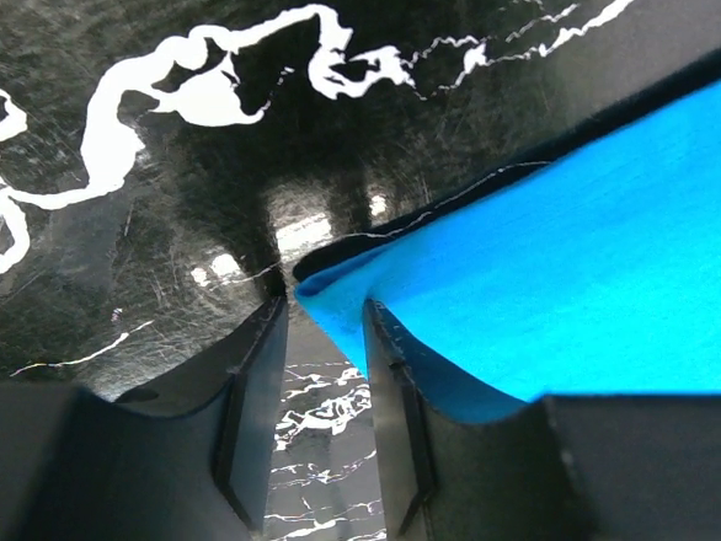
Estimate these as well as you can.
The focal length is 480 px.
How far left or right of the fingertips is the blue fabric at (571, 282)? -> 8.4 cm to the right
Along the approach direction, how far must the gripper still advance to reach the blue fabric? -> 1.5 cm
